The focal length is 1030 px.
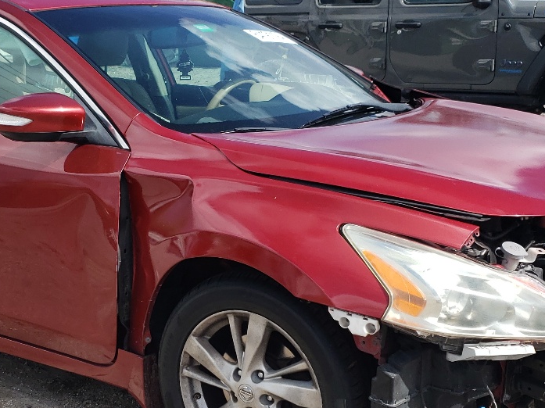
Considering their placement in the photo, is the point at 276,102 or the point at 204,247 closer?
the point at 204,247

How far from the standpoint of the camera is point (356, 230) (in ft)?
10.1

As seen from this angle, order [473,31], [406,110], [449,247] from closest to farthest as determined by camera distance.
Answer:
[449,247]
[406,110]
[473,31]

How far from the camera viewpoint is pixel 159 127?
360cm

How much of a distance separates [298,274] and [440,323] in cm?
44

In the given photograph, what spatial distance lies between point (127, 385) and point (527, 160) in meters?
1.59

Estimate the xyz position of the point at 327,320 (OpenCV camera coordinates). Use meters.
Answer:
(0.17, 0.36, 3.13)

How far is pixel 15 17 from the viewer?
4.01 m

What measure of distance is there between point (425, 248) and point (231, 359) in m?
0.82

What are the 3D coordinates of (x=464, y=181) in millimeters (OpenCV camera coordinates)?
(576, -66, 3167)

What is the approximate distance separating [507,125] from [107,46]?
5.14ft

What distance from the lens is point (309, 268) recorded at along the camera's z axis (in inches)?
121

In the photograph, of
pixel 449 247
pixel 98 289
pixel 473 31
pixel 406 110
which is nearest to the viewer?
pixel 449 247

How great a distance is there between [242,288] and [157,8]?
1.62m

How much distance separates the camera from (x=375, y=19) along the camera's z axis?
9.94 metres

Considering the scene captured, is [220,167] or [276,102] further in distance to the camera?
[276,102]

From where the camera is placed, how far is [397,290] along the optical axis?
2.96 m

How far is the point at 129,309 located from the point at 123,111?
2.34 ft

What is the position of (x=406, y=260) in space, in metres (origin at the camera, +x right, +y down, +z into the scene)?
(0.39, 0.16, 2.99)

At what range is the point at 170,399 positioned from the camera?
11.6 ft

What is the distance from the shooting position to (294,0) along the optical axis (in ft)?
34.1

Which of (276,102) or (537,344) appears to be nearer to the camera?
(537,344)

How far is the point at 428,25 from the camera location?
9.71 metres
